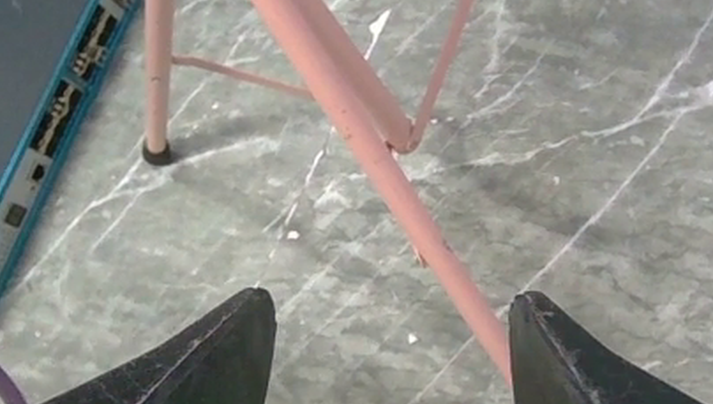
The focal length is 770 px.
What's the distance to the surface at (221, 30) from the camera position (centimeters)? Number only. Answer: 60.7
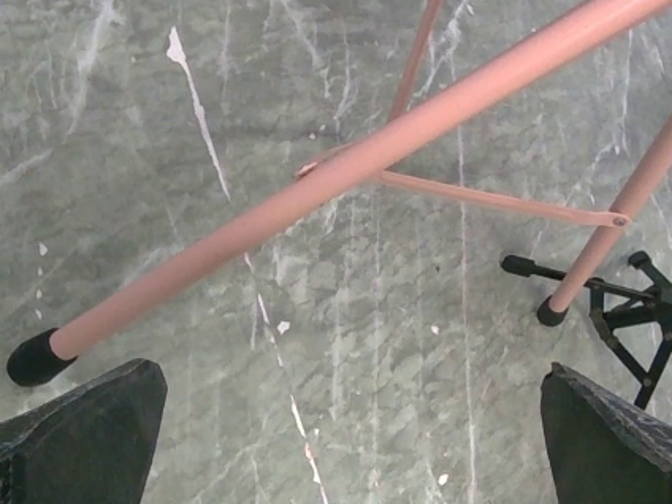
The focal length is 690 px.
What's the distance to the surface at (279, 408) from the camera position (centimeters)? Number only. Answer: 36.9
